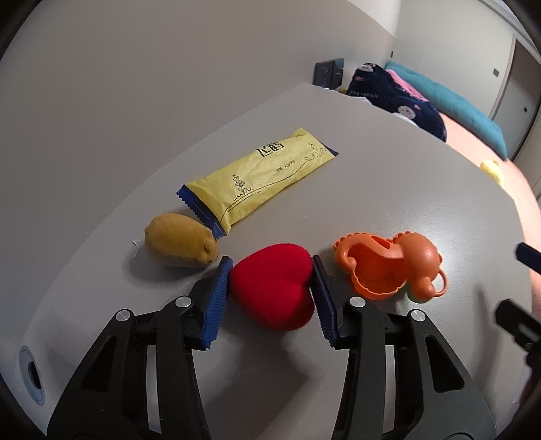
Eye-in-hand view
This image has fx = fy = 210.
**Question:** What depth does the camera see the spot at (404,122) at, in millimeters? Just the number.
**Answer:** 277

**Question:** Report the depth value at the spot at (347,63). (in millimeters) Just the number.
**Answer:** 470

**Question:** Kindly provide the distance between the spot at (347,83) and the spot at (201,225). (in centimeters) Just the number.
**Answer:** 62.4

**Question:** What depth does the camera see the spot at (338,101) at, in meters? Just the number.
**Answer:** 0.296

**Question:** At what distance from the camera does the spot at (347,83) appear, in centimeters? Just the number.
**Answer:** 50.8

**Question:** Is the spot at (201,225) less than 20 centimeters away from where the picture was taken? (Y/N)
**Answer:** Y.

